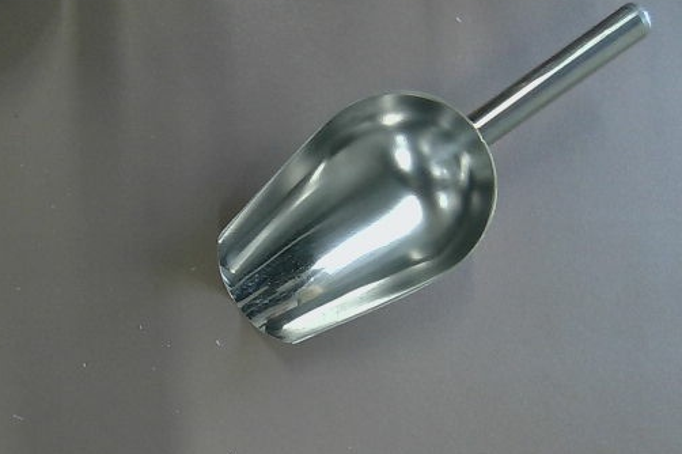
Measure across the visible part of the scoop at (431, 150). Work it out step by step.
Actual size ≈ 8.3 cm
Endpoints: (377, 96), (492, 211)
Size in the image = √((492 - 377)² + (211 - 96)²) = 163 px
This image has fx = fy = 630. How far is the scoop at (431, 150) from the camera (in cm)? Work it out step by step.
Depth = focal length · actual size / size in the image = 630 · 8.3 / 163 = 32.1 cm
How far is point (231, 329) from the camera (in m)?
0.349
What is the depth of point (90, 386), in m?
0.349
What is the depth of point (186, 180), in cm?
35.2
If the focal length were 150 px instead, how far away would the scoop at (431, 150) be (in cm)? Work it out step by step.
Depth = focal length · actual size / size in the image = 150 · 8.3 / 163 = 7.6 cm
